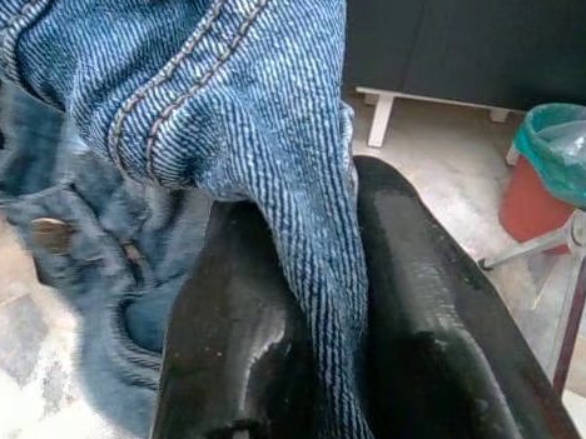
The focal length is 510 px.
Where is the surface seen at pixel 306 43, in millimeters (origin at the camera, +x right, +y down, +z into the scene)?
(2, -27, 77)

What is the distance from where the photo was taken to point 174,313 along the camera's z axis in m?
0.058

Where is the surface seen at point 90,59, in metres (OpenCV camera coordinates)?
(-0.033, -0.026, 0.080)

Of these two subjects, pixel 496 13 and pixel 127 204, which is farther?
pixel 496 13

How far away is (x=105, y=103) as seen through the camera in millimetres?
78

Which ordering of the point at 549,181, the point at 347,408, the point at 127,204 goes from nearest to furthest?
1. the point at 347,408
2. the point at 127,204
3. the point at 549,181

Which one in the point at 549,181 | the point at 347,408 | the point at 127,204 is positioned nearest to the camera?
the point at 347,408

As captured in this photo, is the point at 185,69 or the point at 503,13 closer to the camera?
the point at 185,69

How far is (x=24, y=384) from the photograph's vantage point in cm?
77.5

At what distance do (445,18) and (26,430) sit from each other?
1055 mm

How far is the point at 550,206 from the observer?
3.267ft

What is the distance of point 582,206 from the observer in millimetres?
941

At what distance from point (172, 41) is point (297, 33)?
0.020 metres

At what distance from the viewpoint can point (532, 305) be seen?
3.279 feet

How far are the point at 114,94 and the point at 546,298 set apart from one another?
1.085 meters

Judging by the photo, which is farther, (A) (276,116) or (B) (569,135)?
(B) (569,135)

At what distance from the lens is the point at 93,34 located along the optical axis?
3.18 inches

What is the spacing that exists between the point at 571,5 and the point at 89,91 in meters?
1.138

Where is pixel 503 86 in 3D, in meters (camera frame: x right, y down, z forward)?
(0.456, -0.290, 1.124)

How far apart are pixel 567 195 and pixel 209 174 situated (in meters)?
1.002

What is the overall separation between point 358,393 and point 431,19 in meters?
1.100

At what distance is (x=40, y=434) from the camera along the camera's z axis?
72.4 cm

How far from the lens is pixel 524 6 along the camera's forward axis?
1000 mm
